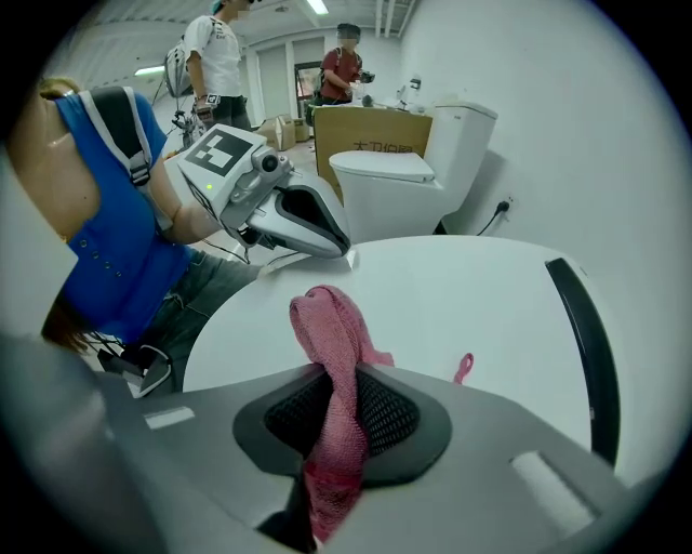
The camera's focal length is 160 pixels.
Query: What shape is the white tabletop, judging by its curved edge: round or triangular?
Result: Round
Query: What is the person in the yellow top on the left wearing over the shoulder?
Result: The top is blue, not yellow; it's a strap.
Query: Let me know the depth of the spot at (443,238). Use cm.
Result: 20.1 cm
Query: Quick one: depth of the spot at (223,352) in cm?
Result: 13.7 cm
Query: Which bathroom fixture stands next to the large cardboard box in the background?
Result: Toilet
